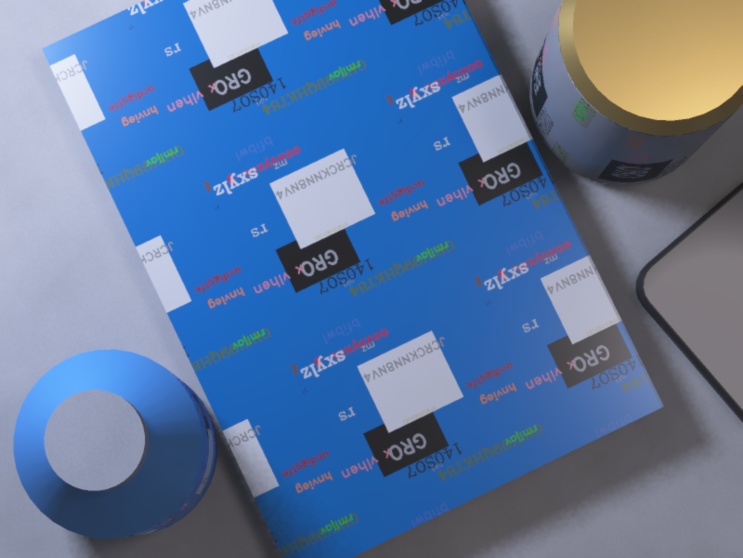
[INFO] depth of the can located at x=636, y=84 (mm): 716
[INFO] depth at the bottle located at x=114, y=445 (mm): 698
[INFO] depth at pixel x=249, y=381 (mm): 809
[INFO] measured distance the can located at x=636, y=84 to pixel x=643, y=116 (mm): 10
[INFO] camera-to-pixel x=436, y=246 distance (mm): 814
[INFO] pixel x=643, y=116 vs pixel x=570, y=453 closest: pixel x=643, y=116
[INFO] camera-to-pixel x=280, y=356 distance (mm): 810
[INFO] distance from camera to pixel x=55, y=401 (mm): 722
